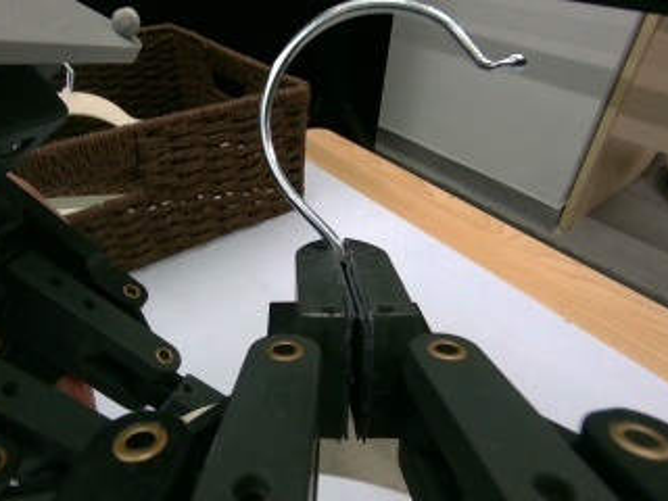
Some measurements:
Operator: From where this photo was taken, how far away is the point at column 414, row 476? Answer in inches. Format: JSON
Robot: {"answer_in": 3.3}
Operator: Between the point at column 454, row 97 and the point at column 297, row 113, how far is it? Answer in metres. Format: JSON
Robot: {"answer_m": 1.282}
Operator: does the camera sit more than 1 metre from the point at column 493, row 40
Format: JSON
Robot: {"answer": true}
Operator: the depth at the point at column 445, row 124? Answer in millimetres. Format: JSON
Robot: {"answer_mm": 1586}
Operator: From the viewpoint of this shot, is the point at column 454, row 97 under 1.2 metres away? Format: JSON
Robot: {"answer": false}
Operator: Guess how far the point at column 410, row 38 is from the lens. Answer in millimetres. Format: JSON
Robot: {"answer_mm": 1540}
